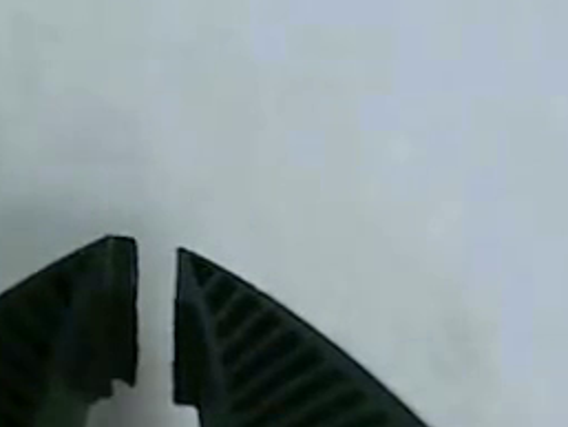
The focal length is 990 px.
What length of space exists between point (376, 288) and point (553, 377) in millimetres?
26

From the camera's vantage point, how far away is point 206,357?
0.11m

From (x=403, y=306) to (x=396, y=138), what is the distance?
0.076 ft

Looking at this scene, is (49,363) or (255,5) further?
(255,5)

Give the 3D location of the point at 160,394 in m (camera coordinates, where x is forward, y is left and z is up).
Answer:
(0.138, 0.017, -0.025)

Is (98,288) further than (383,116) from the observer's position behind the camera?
No

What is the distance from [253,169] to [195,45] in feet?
0.06

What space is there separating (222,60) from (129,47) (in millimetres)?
13

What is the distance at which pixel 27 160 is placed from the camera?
138 millimetres

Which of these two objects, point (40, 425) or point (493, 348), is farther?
point (493, 348)

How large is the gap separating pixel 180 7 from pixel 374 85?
30 mm

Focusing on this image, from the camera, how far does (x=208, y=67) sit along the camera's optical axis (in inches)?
5.49

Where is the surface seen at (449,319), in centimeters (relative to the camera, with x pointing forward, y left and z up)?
(14.0, -2.2, -1.4)

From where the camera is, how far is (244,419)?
0.10m

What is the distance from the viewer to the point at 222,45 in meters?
0.14

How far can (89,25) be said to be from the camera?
5.47 inches

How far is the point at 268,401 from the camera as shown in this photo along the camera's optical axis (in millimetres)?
104

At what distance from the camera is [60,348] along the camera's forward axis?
108mm

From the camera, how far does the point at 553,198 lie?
0.14m

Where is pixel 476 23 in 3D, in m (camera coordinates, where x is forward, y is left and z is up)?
(0.141, -0.027, 0.027)

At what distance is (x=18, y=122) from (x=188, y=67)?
2.5 centimetres
